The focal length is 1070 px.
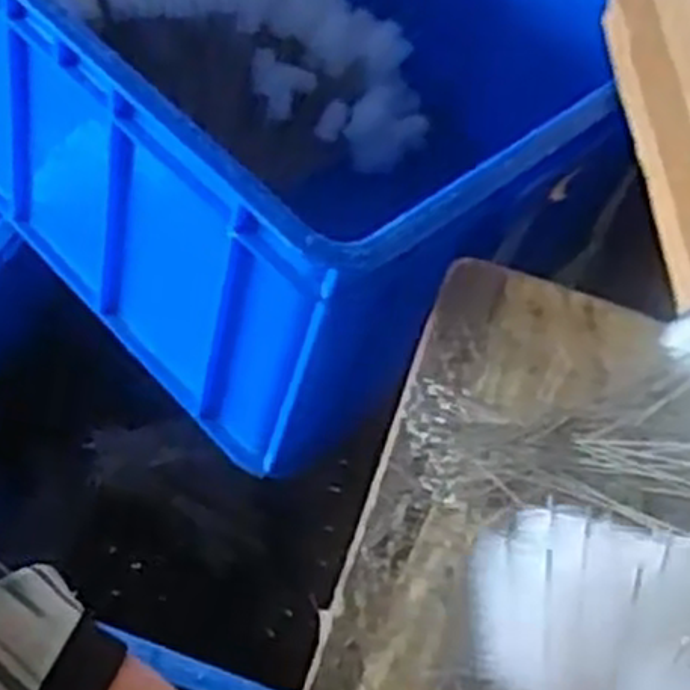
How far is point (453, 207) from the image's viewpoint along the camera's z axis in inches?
23.14

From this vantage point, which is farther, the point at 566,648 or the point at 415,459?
the point at 415,459

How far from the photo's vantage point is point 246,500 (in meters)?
0.829

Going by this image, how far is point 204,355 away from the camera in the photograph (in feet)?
2.413

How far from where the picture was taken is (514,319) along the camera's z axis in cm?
57.7

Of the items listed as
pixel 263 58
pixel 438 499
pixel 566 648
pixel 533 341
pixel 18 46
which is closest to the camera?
pixel 566 648

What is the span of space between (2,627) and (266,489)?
46.6cm

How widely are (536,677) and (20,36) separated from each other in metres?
0.522

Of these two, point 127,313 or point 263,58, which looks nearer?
point 127,313

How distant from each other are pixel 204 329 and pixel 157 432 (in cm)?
14.7

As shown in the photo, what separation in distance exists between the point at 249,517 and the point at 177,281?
0.202m

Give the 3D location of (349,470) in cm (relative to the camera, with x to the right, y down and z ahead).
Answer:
(0.2, 8.9, 79.4)

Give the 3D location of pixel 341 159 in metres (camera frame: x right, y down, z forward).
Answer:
(-0.003, -0.153, 0.875)

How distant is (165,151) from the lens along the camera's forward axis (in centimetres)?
59.3

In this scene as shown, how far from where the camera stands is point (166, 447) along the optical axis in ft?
2.765

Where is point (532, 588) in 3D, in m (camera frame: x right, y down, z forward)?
(0.048, 0.062, 0.294)

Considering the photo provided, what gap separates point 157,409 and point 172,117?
321 mm

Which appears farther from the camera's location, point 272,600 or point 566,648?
point 272,600

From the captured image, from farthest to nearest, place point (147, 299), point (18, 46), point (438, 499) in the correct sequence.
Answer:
1. point (147, 299)
2. point (18, 46)
3. point (438, 499)

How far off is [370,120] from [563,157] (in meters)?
0.284

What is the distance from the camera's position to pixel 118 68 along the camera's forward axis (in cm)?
59.4

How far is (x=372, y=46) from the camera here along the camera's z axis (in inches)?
35.70

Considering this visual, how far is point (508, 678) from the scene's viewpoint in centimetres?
29.8
